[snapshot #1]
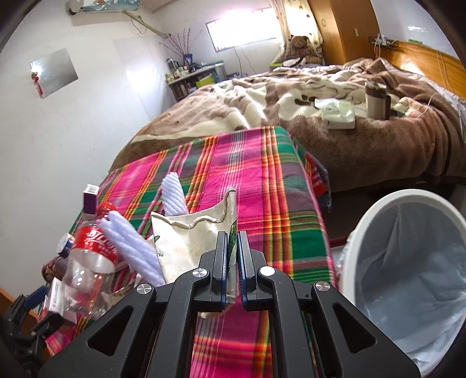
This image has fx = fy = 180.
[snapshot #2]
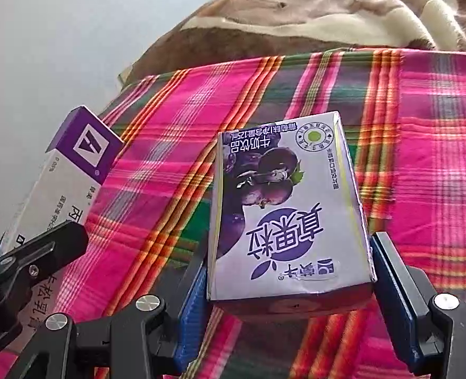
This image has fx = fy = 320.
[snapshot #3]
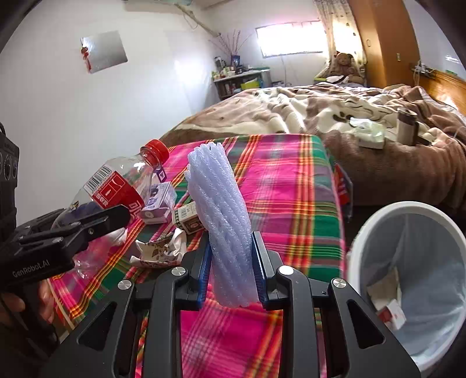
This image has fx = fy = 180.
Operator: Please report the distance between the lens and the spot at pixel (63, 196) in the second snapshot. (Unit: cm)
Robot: Approx. 14.8 centimetres
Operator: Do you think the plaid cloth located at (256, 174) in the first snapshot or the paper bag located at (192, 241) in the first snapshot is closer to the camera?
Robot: The paper bag
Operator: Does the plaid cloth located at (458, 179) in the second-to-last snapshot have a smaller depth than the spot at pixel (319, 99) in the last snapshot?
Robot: Yep
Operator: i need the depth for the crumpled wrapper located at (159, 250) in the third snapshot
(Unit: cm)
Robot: Approx. 21.2 centimetres
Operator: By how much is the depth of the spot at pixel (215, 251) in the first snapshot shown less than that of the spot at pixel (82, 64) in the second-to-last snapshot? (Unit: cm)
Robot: 107.7 centimetres
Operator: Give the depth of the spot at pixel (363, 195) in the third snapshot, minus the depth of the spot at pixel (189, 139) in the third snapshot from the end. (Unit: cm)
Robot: -19.0 centimetres
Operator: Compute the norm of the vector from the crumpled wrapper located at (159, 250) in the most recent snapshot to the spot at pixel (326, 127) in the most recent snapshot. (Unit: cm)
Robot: Approx. 63.3 centimetres
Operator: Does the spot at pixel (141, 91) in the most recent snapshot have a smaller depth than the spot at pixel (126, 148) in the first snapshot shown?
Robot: Nope
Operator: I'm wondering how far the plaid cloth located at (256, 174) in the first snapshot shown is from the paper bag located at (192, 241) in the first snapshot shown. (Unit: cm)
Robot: Approx. 17.1 centimetres
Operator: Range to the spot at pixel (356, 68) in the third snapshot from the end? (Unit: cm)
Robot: Approx. 90.7 centimetres
